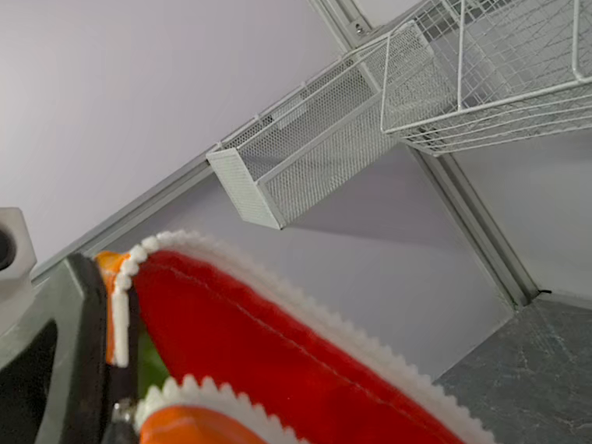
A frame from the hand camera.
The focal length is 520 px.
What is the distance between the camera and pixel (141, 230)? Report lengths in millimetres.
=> Maybe 704 mm.
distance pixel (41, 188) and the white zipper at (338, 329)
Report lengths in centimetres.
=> Estimated: 65.1 cm.
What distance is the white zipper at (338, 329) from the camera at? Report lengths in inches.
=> Maybe 4.4 in.
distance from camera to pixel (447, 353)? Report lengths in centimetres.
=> 85.7 cm, roughly.
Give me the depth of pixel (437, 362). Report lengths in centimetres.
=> Around 85.2 cm.
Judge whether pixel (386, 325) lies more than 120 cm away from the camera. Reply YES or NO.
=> NO
